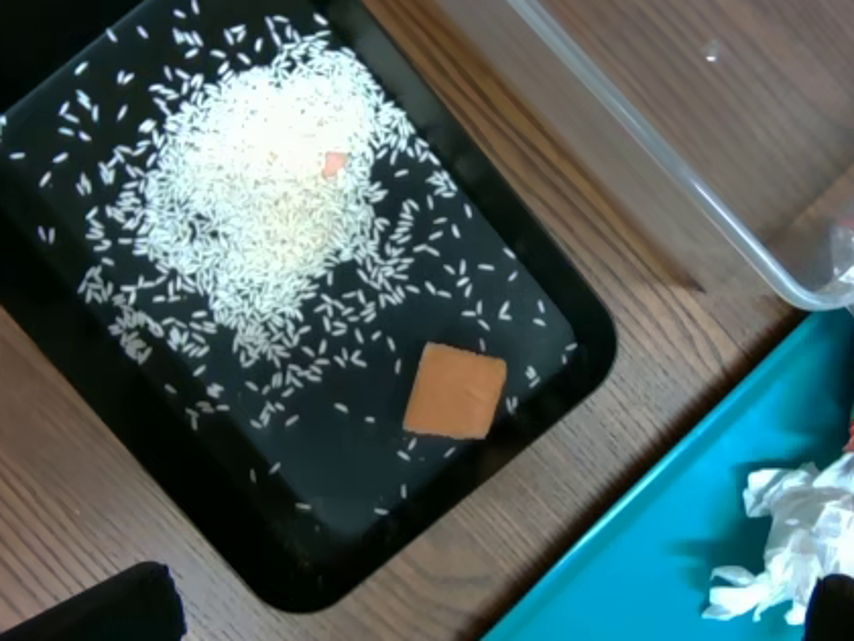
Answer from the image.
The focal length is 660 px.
With respect to the gripper, is the black tray at column 1, row 51 located on the left or on the right? Answer: left
Tool tip moves 10 centimetres along its heading. Still short of the black tray at column 1, row 51 afterwards? Answer: Yes
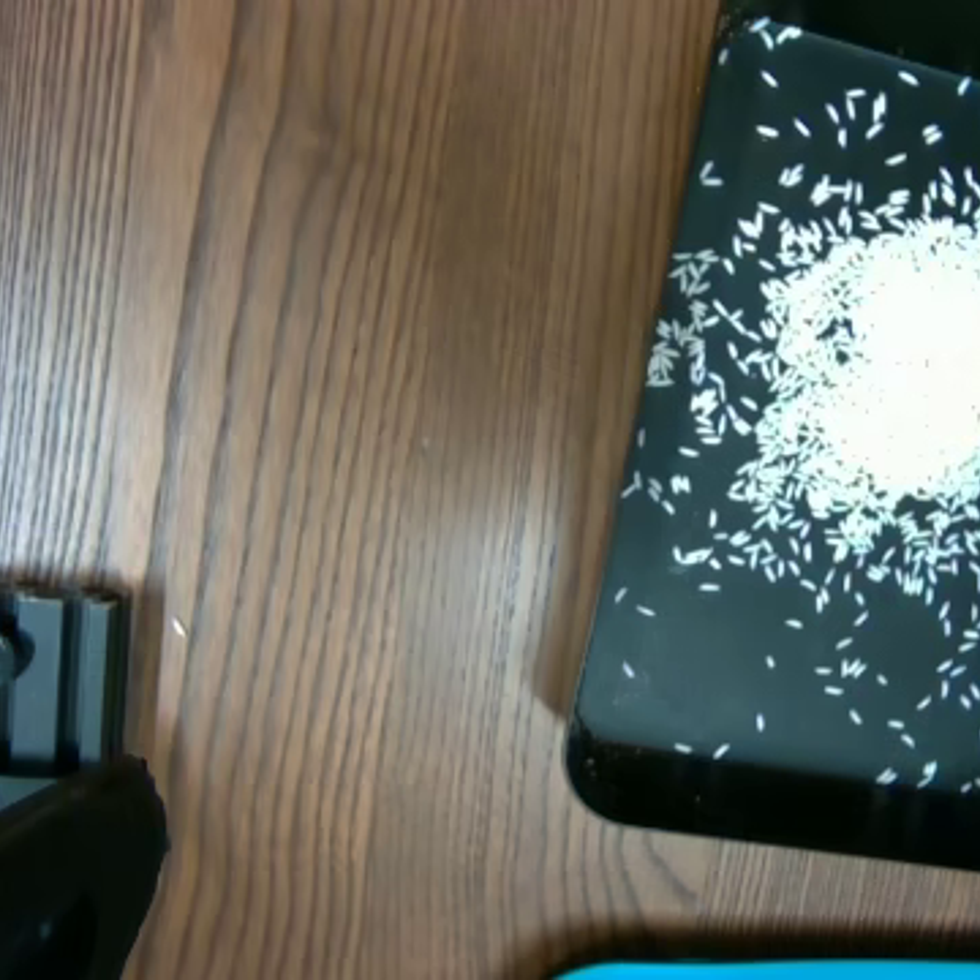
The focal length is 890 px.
With respect to the gripper, is the black tray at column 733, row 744 located on the left or on the right? Answer: right
Tool tip moves 40 centimetres along its heading. Still short of the black tray afterwards? Answer: No
